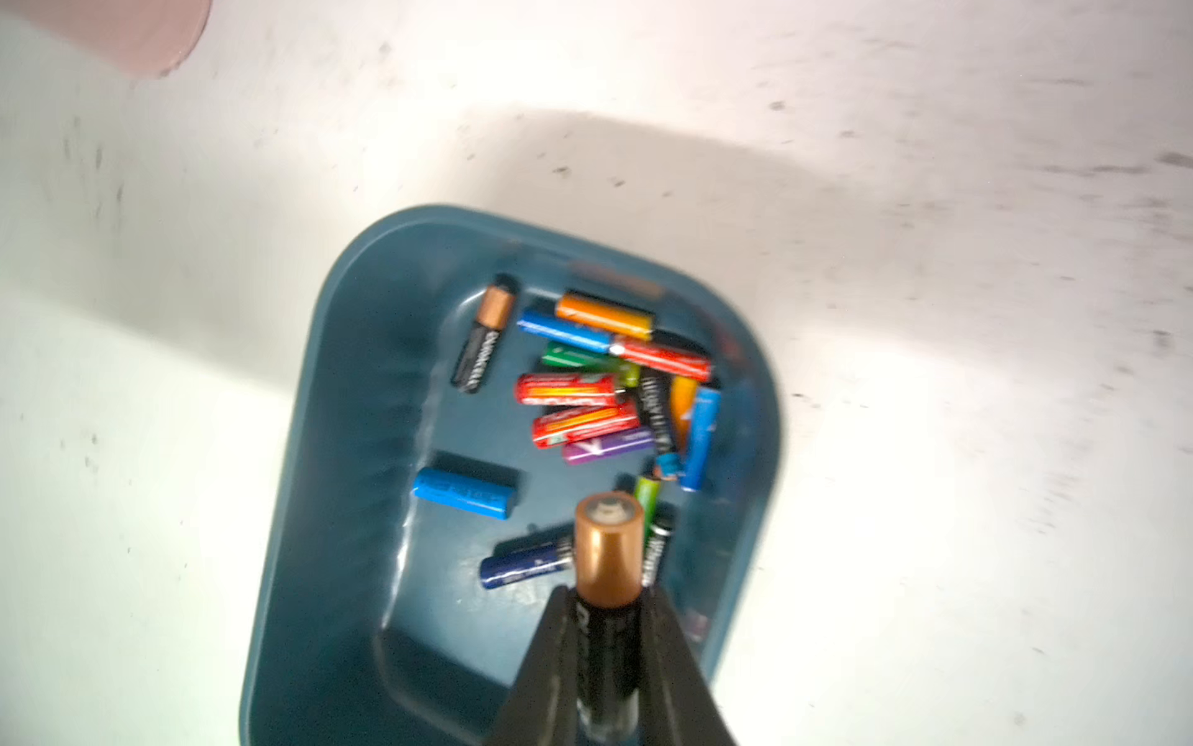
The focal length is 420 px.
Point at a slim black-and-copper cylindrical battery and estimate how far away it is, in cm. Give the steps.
Pixel: (606, 547)
Edges: (576, 617), (637, 617)
Size in the image = 637 − 576 = 61 px
Actual size ≈ 1.2 cm
Distance from the camera = focal length × actual size / size in the image = 420 × 1.2 / 61 = 8.3 cm
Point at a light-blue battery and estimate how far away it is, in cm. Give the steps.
Pixel: (706, 405)
Edges: (689, 490), (709, 388)
Size in the image = √((709 − 689)² + (490 − 388)²) = 104 px
Actual size ≈ 4.2 cm
Distance from the camera = focal length × actual size / size in the image = 420 × 4.2 / 104 = 17.0 cm
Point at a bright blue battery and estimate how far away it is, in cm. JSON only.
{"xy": [466, 493], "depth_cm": 19.6}
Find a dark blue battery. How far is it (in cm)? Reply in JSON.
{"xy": [540, 561], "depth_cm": 19.5}
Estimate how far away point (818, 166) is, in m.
0.170
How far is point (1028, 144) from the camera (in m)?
0.156
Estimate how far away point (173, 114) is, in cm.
22.3
